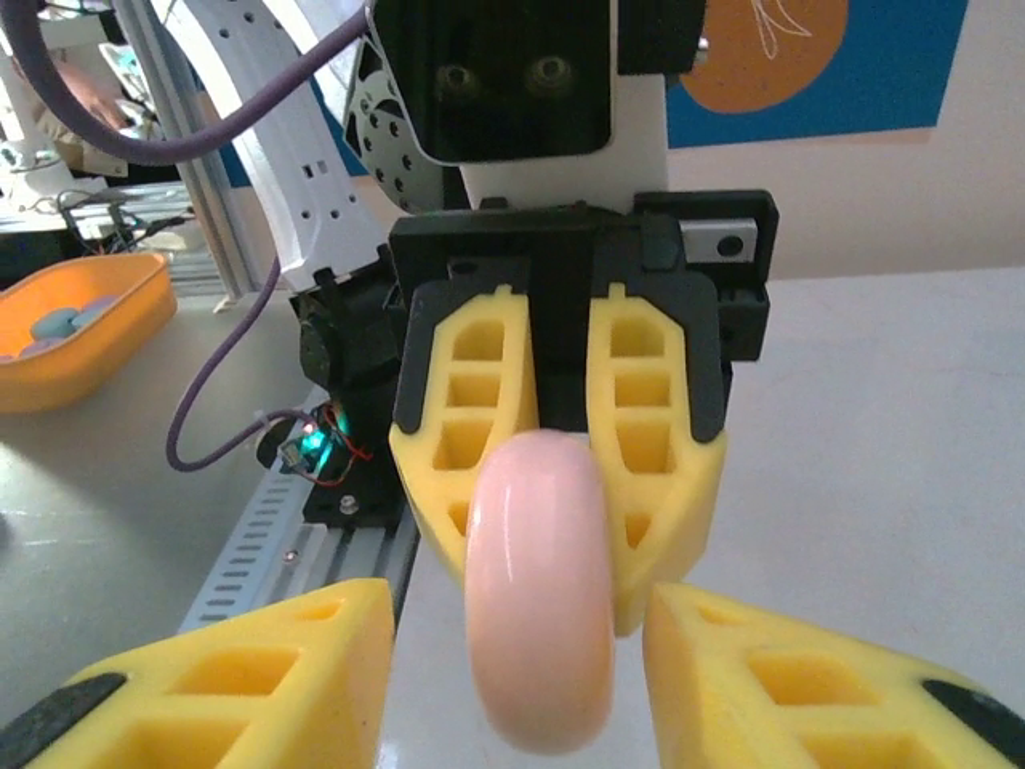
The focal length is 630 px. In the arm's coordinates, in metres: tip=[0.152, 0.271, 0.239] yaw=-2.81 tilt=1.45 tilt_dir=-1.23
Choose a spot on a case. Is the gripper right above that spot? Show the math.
Case: pixel (538, 609)
Spot straight below the gripper: (518, 609)
Error right in the picture ≈ 0.003 m
Error up in the picture ≈ -0.013 m
Picture right, in the arm's axes = (cos(yaw), sin(yaw)) = (cos(-2.81), sin(-2.81)) = (-0.946, -0.326)
Picture up, in the arm's axes = (-sin(yaw), cos(yaw)) = (0.326, -0.946)
Move = error right × picture right + error up × picture up = 0.003 × (-0.946, -0.326) + (-0.013) × (0.326, -0.946) = (-0.007, 0.011) m
New position = tip + move = (0.152, 0.271) + (-0.007, 0.011) = (0.145, 0.282) m
Distance to move = √((-0.007)² + 0.011²) = 0.013 m
Lined up (within 0.02 m)? 0.013 < 0.02, so yes
